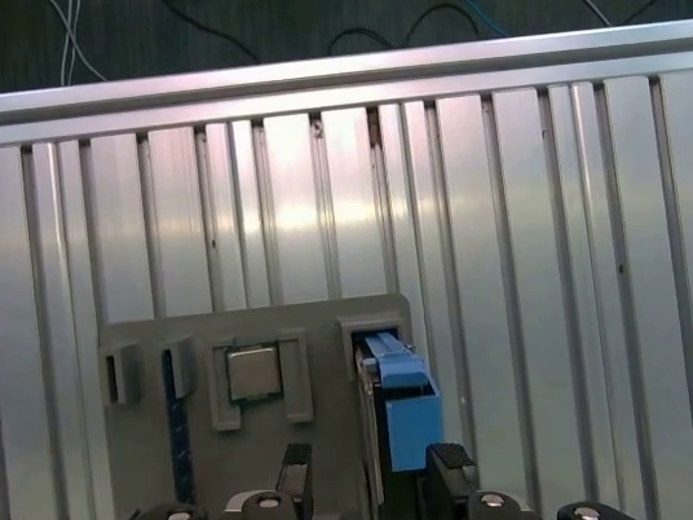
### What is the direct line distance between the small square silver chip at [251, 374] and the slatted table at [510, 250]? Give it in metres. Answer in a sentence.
The real-world distance between the small square silver chip at [251, 374] and the slatted table at [510, 250] is approximately 0.195 metres.

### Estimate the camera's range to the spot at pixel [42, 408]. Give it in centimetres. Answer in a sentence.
From where the picture was taken, the spot at pixel [42, 408] is about 34.1 centimetres away.

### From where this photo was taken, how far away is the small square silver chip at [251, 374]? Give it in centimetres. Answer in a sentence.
The small square silver chip at [251, 374] lies at roughly 32.8 centimetres from the camera.

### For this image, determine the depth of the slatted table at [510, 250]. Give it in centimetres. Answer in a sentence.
From the lens, the slatted table at [510, 250] is about 35.8 centimetres away.

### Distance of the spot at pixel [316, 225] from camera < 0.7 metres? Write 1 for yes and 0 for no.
1

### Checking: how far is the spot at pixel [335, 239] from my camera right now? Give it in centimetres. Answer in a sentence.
The estimated depth of the spot at pixel [335, 239] from the camera is 35.4 centimetres.

